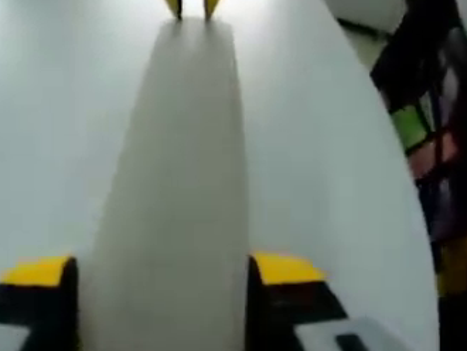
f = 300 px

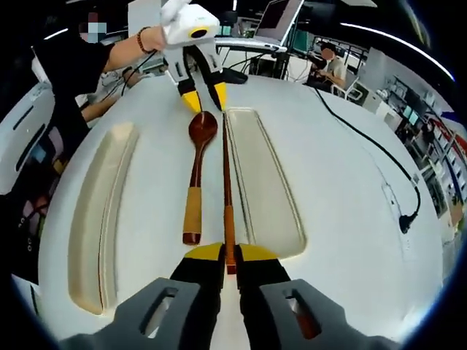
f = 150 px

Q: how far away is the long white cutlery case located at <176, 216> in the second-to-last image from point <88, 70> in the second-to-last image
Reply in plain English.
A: Straight line: 160 mm.
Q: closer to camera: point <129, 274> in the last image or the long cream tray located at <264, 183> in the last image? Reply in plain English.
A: Point <129, 274> in the last image, by the look of it.
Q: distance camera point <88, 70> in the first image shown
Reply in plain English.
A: 200 mm or so.
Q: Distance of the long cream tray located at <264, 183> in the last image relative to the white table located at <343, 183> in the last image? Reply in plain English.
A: Just about 127 mm.
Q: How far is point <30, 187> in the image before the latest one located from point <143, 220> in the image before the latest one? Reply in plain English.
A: ~80 mm
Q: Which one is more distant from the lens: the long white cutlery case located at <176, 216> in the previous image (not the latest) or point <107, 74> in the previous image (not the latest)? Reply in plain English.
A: Point <107, 74> in the previous image (not the latest), I'd say.
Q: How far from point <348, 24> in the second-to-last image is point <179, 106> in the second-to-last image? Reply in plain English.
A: Roughly 2550 mm.
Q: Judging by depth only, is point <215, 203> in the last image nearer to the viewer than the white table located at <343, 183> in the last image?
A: Yes
